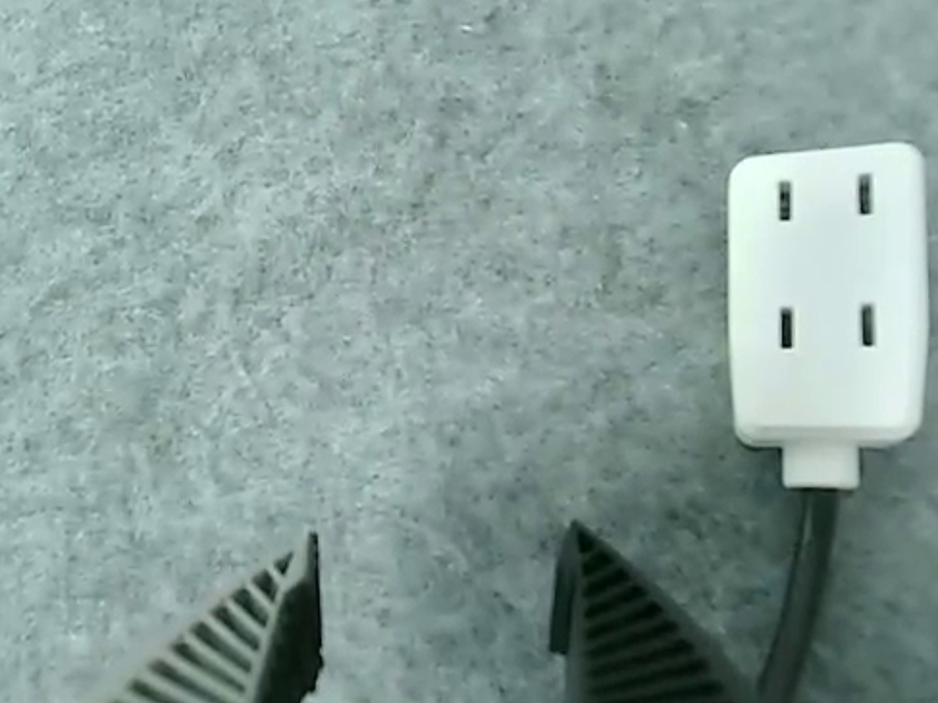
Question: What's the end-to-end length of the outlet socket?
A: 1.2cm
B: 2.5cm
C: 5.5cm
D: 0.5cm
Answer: C

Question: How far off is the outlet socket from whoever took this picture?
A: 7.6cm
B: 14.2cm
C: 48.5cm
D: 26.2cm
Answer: B

